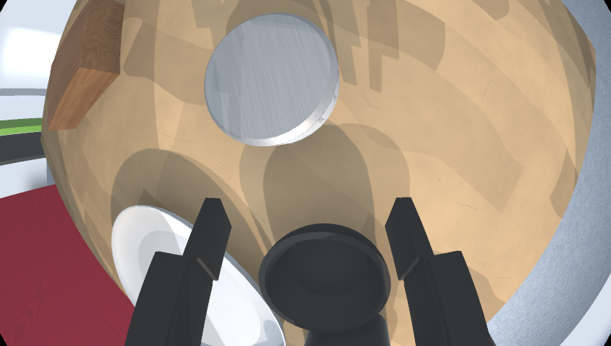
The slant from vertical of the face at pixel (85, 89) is 0°.
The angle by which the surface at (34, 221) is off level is 90°.
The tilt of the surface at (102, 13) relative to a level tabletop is 90°.
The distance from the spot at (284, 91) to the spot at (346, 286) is 5.8 inches.
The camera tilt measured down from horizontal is 76°.
